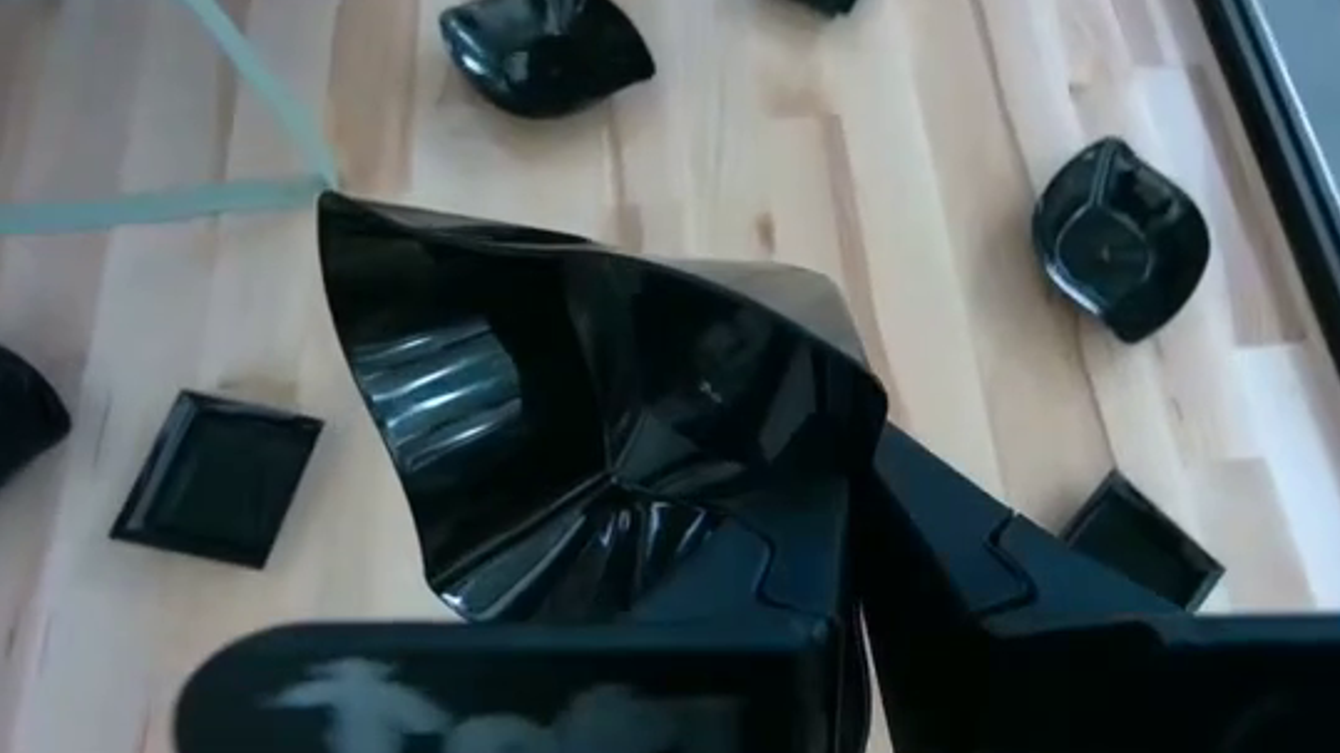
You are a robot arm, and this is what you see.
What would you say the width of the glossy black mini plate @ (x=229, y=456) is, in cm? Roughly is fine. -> 6
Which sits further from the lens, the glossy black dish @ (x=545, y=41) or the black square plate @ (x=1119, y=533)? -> glossy black dish
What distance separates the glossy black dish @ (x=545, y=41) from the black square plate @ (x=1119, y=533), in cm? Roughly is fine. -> 36
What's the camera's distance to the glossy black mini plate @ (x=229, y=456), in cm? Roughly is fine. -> 33
